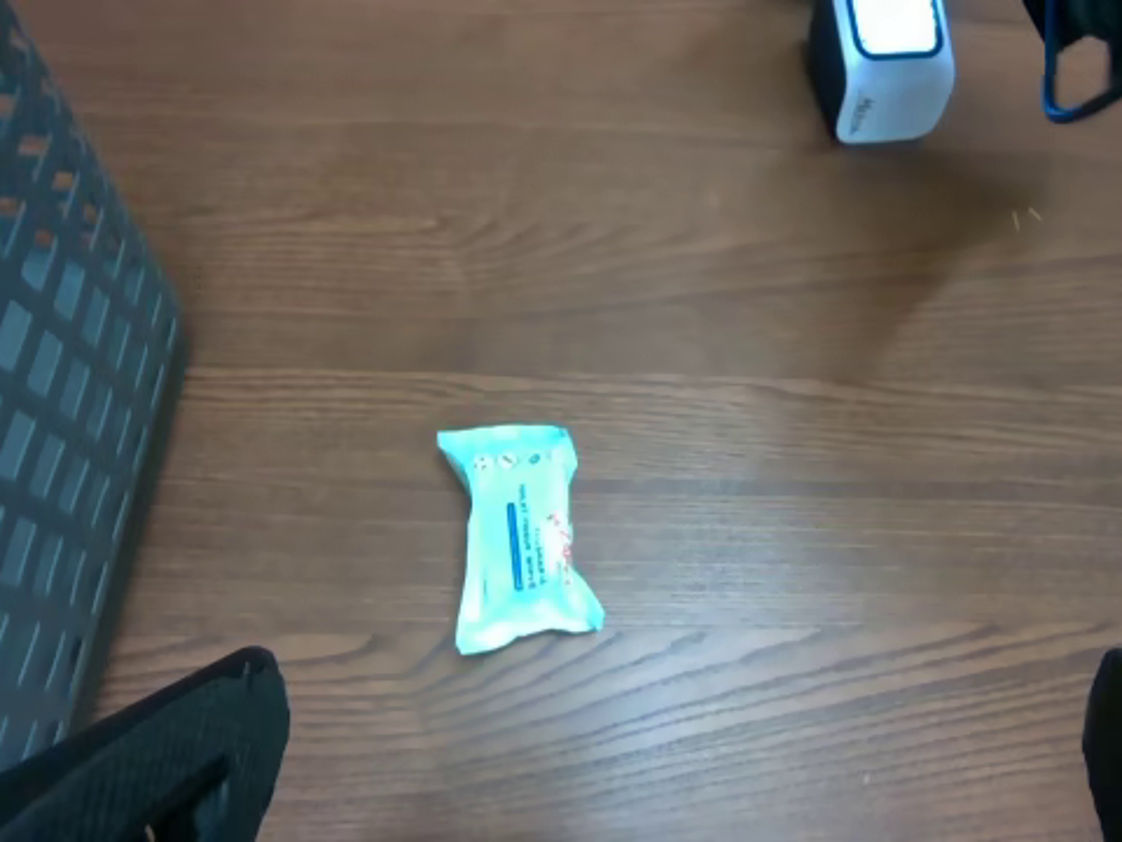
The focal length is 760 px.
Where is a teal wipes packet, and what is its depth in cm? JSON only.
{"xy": [527, 595], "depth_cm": 39.8}
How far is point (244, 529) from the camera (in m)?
0.427
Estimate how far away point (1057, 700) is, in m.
0.444
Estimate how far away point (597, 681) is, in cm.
41.8
